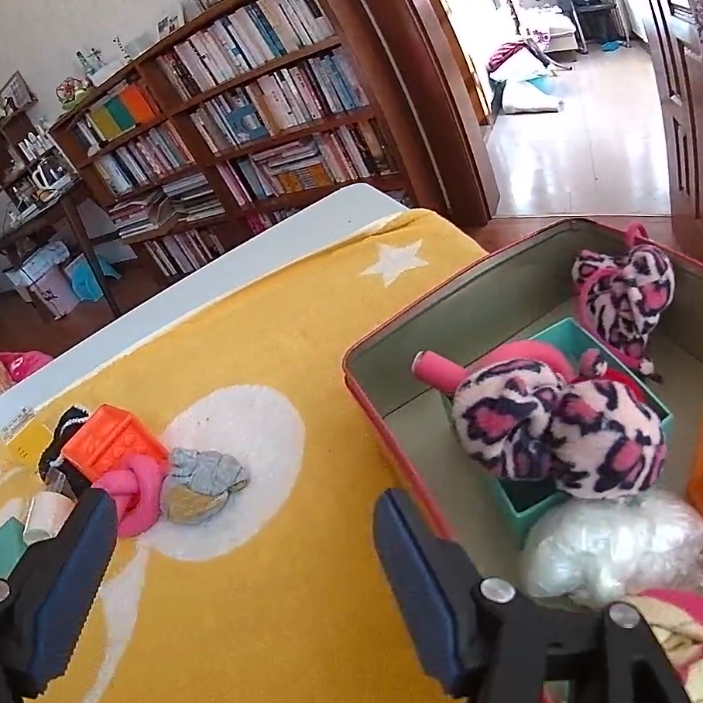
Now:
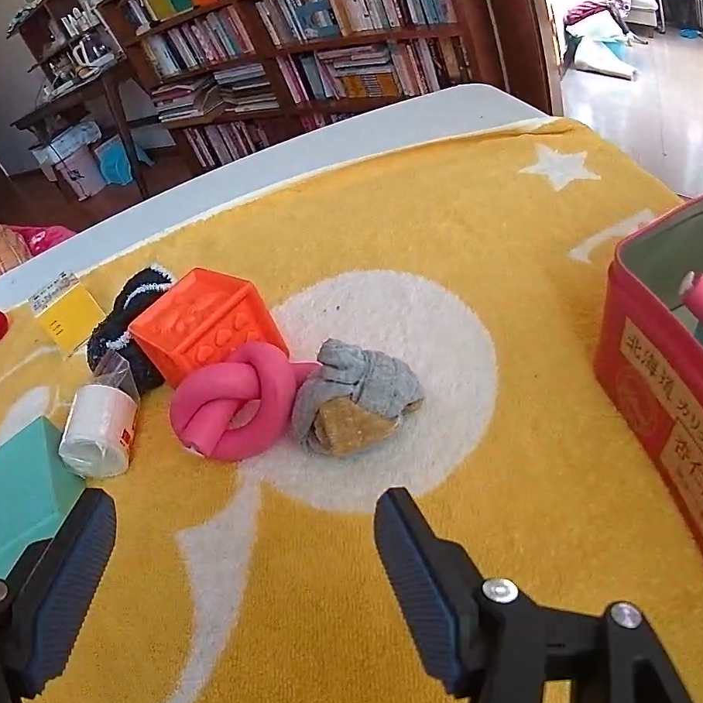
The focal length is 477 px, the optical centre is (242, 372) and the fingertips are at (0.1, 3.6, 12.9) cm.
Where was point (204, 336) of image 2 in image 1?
[104, 453]
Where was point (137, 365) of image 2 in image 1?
[71, 476]
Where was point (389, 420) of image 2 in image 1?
[213, 497]
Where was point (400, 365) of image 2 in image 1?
[225, 458]
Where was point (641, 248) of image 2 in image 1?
[381, 345]
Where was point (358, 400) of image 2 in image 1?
[189, 486]
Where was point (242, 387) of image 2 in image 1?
[127, 486]
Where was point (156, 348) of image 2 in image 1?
[76, 465]
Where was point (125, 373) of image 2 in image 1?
[63, 482]
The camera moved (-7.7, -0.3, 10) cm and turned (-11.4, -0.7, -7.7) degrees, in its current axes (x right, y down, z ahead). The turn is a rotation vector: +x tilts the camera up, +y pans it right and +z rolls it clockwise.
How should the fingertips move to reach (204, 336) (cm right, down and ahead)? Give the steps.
In image 1: (104, 453)
Lens distortion: too large to triangulate
Estimated depth ≈ 22.2 cm
Right of the camera = (x - centre x) · depth / focal length = (204 - 242) · 22.2 / 477 = -1.8 cm
Down from the camera = (y - centre y) · depth / focal length = (336 - 372) · 22.2 / 477 = -1.7 cm
Offset = (right, down, depth) - fingertips = (-1.8, -1.7, 22.2) - (0.1, 3.6, 12.9) = (-1.9, -5.3, 9.3) cm
Between the fingers? no
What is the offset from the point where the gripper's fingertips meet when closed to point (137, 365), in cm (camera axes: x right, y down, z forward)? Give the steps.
In image 1: (71, 476)
Lens distortion: too large to triangulate
Estimated depth ≈ 26.4 cm
Right of the camera = (x - centre x) · depth / focal length = (137 - 242) · 26.4 / 477 = -5.8 cm
Down from the camera = (y - centre y) · depth / focal length = (365 - 372) · 26.4 / 477 = -0.4 cm
Offset = (right, down, depth) - fingertips = (-5.8, -0.4, 26.4) - (0.1, 3.6, 12.9) = (-5.9, -4.0, 13.5) cm
Between the fingers? no
